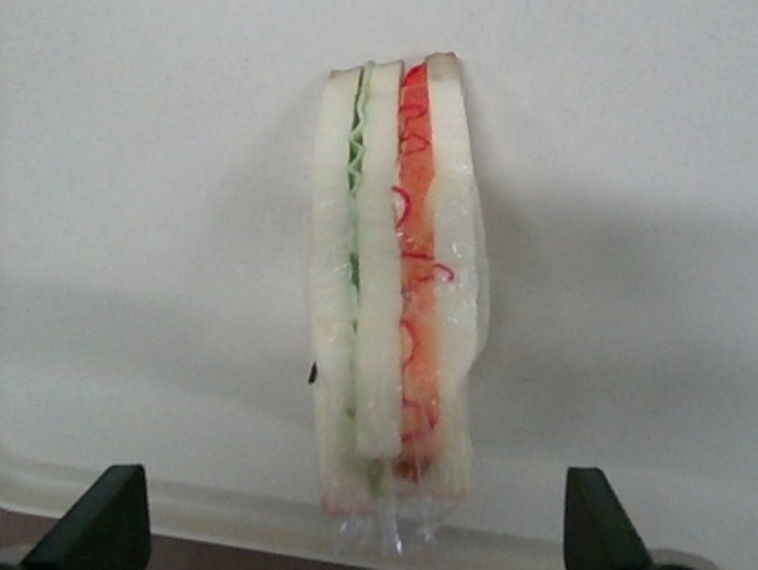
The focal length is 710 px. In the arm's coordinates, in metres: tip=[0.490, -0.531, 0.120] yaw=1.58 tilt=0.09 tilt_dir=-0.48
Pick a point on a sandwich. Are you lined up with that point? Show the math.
Sandwich: at (392, 292)
Going straight down, the gripper lands at: (376, 404)
Gap right in the picture ≈ 0.003 m
Gap up in the picture ≈ 0.028 m
Picture right, in the arm's axes = (cos(yaw), sin(yaw)) = (cos(1.58), sin(1.58)) = (-0.009, 1.000)
Picture up, in the arm's axes = (-sin(yaw), cos(yaw)) = (-1.000, -0.009)
Move = gap right × picture right + gap up × picture up = 0.003 × (-0.009, 1.000) + 0.028 × (-1.000, -0.009) = (-0.028, 0.003) m
Goal = tip + move = (0.490, -0.531) + (-0.028, 0.003) = (0.462, -0.528) m
Length of the move = √((-0.028)² + 0.003²) = 0.028 m
Lined up (within 0.02 m)? 0.028 ≥ 0.02, so no
